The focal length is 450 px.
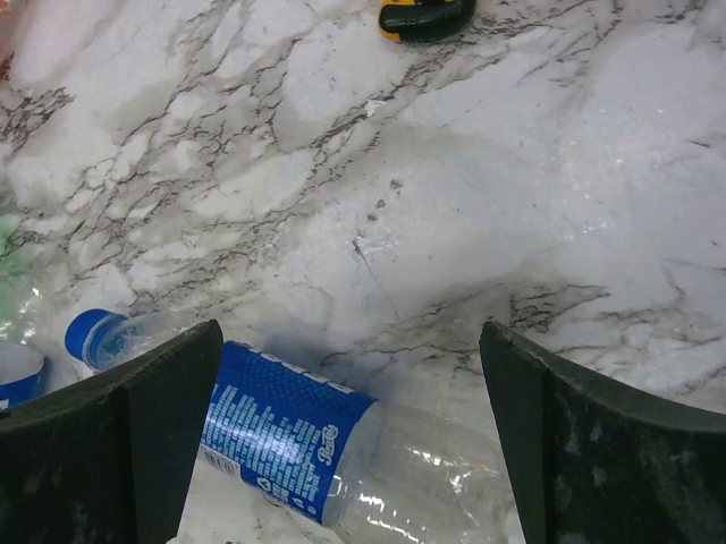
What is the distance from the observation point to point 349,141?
21.1 cm

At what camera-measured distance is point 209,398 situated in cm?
13.9

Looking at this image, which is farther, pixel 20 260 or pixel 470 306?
pixel 20 260

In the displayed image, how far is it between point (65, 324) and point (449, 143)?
0.869 ft

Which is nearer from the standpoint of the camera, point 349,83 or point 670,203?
point 670,203

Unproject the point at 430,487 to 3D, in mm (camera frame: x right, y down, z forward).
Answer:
(31, 104, 217)

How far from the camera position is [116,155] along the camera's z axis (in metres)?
0.257

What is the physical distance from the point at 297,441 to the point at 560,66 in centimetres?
18.4

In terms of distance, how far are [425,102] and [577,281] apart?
4.01 inches

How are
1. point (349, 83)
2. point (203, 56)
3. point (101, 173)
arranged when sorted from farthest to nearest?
point (101, 173), point (203, 56), point (349, 83)

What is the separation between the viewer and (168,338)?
0.259 m

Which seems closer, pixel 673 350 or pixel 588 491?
pixel 588 491

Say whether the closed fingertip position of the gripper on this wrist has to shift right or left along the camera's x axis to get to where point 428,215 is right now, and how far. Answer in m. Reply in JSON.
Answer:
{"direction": "right", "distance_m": 0.034}

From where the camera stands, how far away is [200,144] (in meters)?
0.238

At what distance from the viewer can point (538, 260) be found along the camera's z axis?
0.623 ft

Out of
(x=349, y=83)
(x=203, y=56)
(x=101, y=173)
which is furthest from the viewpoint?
(x=101, y=173)

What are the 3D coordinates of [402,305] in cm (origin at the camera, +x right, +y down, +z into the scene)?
(1.7, 1.4, 21.1)

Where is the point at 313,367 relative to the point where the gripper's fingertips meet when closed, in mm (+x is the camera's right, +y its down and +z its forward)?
(-22, 28, 81)

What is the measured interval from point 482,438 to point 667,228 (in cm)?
11.9

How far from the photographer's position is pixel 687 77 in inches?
6.52

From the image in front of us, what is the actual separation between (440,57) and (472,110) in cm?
2.8

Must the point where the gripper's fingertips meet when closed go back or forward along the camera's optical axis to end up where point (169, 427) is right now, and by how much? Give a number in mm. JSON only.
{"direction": "back", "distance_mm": 37}

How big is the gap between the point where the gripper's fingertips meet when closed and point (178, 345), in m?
0.053

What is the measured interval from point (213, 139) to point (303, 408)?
148mm

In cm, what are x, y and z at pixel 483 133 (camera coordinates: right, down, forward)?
(5.1, -6.1, 19.1)

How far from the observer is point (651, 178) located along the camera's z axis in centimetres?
17.3

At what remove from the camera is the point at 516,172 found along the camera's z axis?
189mm
